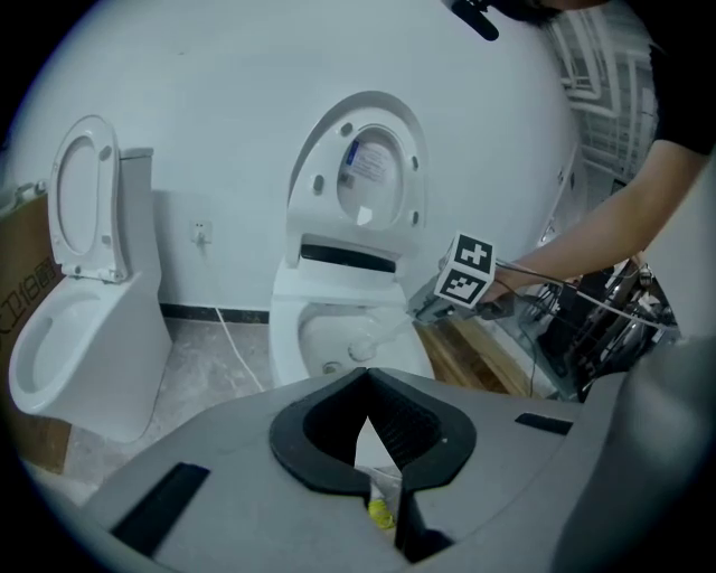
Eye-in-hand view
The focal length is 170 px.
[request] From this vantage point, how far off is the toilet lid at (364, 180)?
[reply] Measured from the camera, the toilet lid at (364, 180) is 465 mm away.
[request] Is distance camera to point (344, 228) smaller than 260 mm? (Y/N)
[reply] N.
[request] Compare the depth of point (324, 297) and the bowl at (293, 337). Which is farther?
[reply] Of the two, point (324, 297) and the bowl at (293, 337), the farther is point (324, 297).
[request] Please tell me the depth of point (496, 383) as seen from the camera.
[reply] The camera is separated from point (496, 383) by 682 mm.
